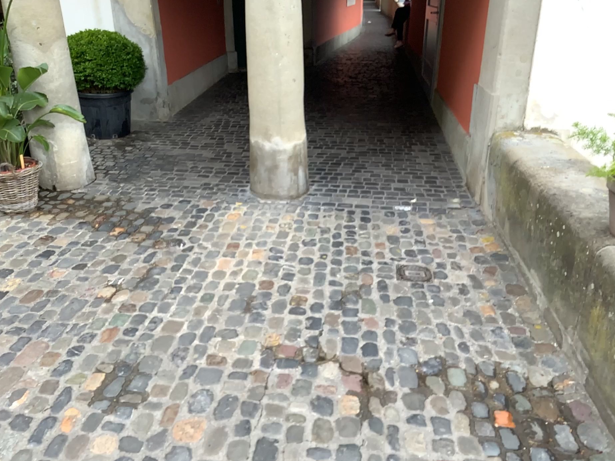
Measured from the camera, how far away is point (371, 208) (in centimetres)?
384

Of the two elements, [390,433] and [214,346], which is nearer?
[390,433]

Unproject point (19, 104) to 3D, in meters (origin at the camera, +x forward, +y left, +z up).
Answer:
(3.67, 2.00, 0.88)

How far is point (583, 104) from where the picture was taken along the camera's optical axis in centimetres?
348

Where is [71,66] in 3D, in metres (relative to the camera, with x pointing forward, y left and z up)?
(4.04, 1.79, 1.25)

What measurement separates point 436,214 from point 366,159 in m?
1.16

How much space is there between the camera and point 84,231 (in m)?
3.47

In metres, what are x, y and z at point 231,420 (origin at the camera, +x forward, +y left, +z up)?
(2.01, 0.29, -0.72)

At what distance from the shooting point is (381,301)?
2.80 metres

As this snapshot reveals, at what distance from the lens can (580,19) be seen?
3270mm

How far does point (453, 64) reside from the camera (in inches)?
191

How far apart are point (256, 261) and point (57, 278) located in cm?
111

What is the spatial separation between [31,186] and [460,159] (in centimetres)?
325

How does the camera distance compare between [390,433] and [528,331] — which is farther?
[528,331]

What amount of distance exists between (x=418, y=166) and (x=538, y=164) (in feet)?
5.46

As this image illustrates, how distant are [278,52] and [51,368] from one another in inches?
92.8

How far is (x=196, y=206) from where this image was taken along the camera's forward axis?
12.6 feet

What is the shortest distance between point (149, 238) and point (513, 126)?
2487 millimetres

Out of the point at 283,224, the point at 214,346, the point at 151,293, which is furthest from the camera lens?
the point at 283,224

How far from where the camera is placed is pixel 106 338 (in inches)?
96.5

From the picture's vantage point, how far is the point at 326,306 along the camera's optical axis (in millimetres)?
2741

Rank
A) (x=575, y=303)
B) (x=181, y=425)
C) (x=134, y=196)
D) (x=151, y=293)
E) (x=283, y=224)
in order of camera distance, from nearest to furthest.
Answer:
(x=181, y=425) < (x=575, y=303) < (x=151, y=293) < (x=283, y=224) < (x=134, y=196)

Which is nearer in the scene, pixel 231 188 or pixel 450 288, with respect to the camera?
pixel 450 288
